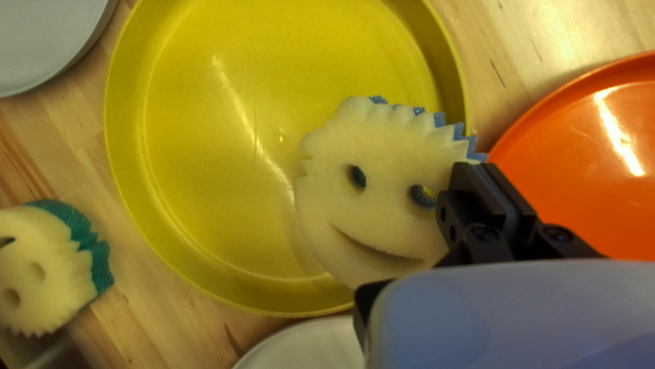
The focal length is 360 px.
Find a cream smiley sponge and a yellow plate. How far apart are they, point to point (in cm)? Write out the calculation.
Cream smiley sponge: pixel (385, 149), depth ≈ 16.3 cm
Yellow plate: pixel (235, 72), depth ≈ 26.2 cm
Difference in the image plane ≈ 11.4 cm
Depth difference = 26.2 − 16.3 = 9.9 cm
Distance = √(difference in the image plane² + depth difference²) = √(11.4² + 9.9²) = 15.1 cm
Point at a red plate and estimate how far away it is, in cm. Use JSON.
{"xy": [574, 153], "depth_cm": 24.2}
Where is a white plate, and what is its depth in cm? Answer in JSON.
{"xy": [51, 28], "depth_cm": 27.4}
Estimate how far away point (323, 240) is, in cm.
19.0
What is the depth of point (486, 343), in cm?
6.4
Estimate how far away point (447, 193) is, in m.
0.143
